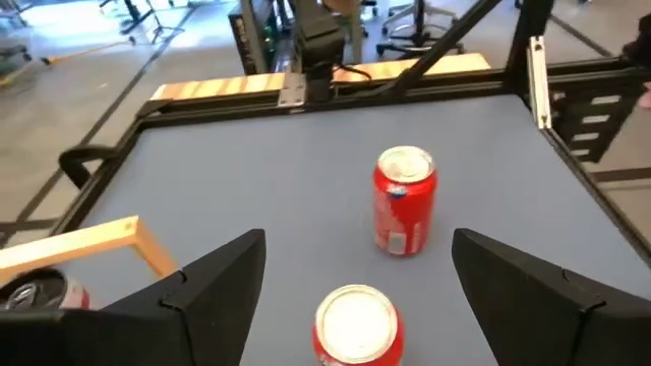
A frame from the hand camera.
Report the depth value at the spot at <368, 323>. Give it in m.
0.23 m
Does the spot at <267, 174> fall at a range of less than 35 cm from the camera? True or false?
false
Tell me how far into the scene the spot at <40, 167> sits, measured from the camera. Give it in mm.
2046 mm
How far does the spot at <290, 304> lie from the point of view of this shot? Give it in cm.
39 cm
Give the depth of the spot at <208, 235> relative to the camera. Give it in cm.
48 cm
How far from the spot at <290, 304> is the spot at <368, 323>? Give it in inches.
7 in
